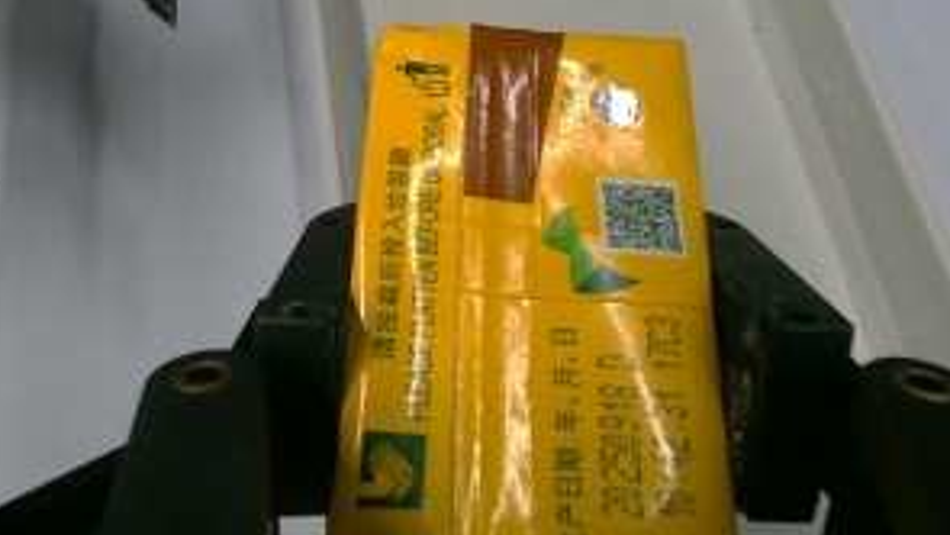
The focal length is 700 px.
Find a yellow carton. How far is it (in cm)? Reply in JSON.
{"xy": [532, 459], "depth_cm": 7.3}
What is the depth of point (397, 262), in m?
0.08
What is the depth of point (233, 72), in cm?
30.0
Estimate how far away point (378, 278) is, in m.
0.08
